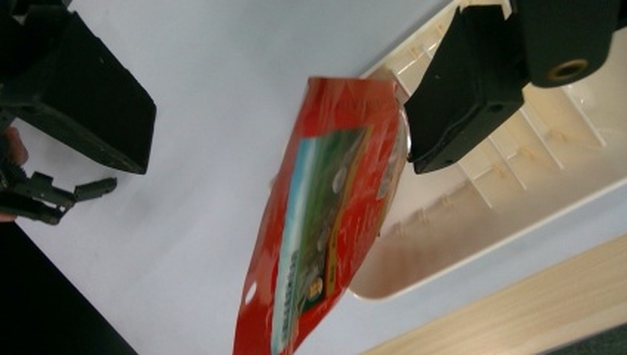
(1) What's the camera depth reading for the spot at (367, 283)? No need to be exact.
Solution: Looks like 26 centimeters.
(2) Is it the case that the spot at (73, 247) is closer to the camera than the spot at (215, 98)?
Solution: No
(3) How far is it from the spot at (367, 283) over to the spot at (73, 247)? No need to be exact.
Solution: Around 41 centimeters, point to point.
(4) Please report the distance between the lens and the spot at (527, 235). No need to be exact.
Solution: Depth: 29 centimeters.
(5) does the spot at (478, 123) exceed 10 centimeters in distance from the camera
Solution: No
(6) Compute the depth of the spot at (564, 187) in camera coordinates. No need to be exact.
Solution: Around 20 centimeters.
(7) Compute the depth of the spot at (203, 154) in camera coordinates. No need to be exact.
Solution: I'd say 35 centimeters.
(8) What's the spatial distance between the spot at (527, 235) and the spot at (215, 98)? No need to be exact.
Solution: I get 33 centimeters.
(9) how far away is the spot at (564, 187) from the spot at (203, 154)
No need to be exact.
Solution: I get 31 centimeters.
